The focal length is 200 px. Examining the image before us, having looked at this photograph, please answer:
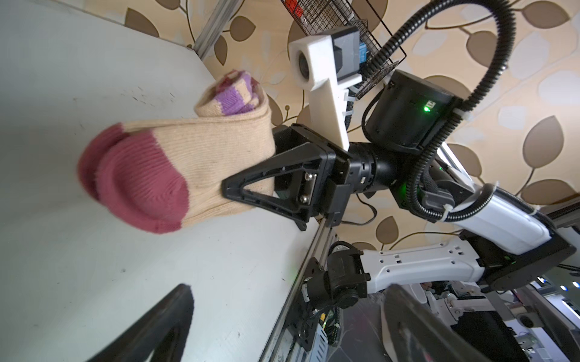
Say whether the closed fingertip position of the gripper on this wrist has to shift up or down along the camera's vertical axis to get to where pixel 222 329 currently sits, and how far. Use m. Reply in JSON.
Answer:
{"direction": "down", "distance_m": 0.153}

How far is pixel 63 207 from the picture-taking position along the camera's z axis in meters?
0.240

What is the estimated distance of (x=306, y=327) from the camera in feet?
1.298

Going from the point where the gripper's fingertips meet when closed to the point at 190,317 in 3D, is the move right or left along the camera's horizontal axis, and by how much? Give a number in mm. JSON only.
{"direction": "left", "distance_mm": 45}

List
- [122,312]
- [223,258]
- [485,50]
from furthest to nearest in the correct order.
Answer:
[485,50], [223,258], [122,312]

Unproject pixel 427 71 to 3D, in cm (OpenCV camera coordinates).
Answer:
(36.6, -27.4, 53.9)

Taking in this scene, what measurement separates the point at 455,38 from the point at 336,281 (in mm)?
616

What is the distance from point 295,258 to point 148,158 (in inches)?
17.72

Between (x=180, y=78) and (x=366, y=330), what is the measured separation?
2.687 feet

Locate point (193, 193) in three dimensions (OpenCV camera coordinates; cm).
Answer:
(-6.3, 0.7, 13.2)

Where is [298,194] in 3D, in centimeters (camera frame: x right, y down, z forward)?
(0.7, 1.1, 17.2)

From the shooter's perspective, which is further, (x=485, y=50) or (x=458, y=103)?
(x=485, y=50)

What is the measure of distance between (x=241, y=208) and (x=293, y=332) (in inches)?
12.73

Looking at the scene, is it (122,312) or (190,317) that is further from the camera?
(122,312)

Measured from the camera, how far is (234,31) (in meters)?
0.690

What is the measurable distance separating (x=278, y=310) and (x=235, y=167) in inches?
13.47

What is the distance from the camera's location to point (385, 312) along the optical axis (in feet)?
0.314

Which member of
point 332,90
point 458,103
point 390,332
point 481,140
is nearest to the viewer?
point 390,332

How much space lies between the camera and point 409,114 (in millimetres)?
187

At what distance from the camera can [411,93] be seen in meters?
0.181

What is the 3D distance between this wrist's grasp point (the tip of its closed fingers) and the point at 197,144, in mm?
91

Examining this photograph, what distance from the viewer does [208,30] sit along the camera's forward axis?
0.684 m

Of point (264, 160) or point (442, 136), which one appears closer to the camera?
point (264, 160)

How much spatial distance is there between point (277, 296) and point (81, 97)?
18.34 inches

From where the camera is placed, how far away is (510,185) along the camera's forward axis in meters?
0.543

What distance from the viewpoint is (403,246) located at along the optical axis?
680mm

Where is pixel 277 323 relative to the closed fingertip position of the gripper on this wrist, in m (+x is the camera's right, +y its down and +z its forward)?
(-0.022, 0.193, 0.278)
